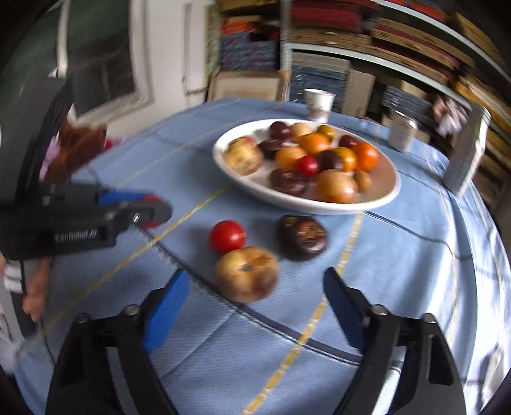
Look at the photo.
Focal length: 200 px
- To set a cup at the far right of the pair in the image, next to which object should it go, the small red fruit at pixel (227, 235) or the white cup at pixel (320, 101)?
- The white cup
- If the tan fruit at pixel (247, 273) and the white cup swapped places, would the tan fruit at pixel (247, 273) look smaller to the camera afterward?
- Yes
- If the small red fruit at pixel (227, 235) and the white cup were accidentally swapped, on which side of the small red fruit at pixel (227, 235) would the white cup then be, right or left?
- Left
